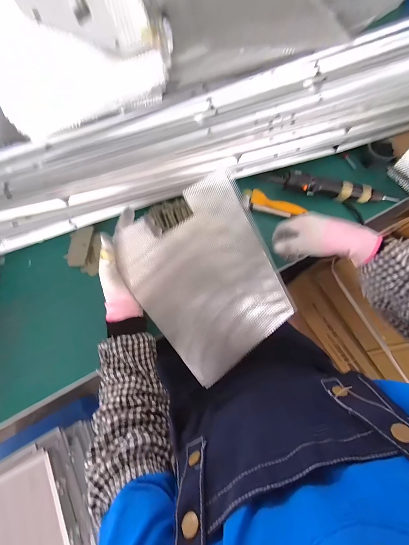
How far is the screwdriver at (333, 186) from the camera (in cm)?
56.3
